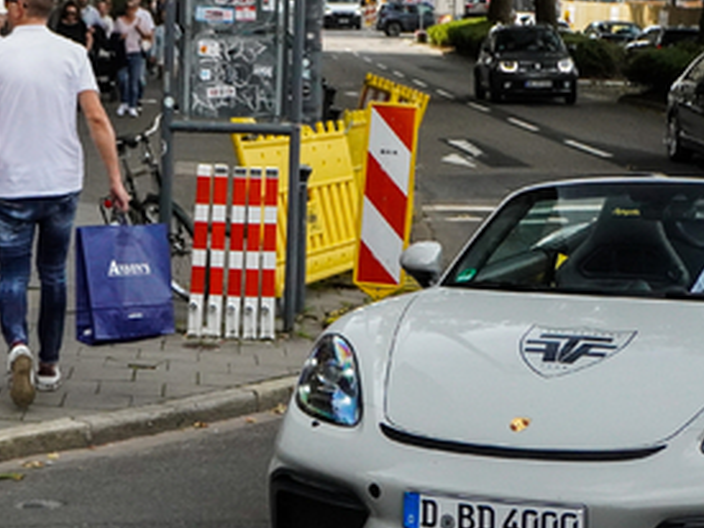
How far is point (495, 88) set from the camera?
39350 millimetres

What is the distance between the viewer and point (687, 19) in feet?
262

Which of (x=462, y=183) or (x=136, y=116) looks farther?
(x=136, y=116)

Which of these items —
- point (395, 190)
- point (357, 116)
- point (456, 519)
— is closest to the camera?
point (456, 519)

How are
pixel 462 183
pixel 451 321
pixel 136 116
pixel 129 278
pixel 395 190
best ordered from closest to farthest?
pixel 451 321 → pixel 129 278 → pixel 395 190 → pixel 462 183 → pixel 136 116

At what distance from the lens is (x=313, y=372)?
6068mm

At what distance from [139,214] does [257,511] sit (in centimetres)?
626

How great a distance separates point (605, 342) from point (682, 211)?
115 centimetres

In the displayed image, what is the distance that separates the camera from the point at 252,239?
35.0 feet

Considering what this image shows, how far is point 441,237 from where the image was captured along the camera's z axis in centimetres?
1711

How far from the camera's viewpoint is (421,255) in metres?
7.11

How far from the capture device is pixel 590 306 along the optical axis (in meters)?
6.46

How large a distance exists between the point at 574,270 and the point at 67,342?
14.7 ft

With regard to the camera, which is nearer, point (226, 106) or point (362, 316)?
point (362, 316)

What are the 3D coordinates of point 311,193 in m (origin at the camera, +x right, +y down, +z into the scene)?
(-0.27, -0.46, 12.80)

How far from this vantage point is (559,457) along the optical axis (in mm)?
5372

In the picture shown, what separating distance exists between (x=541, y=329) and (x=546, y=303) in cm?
37

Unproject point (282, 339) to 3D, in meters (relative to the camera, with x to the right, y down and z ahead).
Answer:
(-0.39, 0.42, 10.97)

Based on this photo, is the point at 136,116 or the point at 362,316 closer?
the point at 362,316

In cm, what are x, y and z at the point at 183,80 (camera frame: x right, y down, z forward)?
(-95, -103, 1105)

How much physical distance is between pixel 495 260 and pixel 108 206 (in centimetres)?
558

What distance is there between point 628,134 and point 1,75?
77.8ft

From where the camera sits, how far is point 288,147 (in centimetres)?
1173
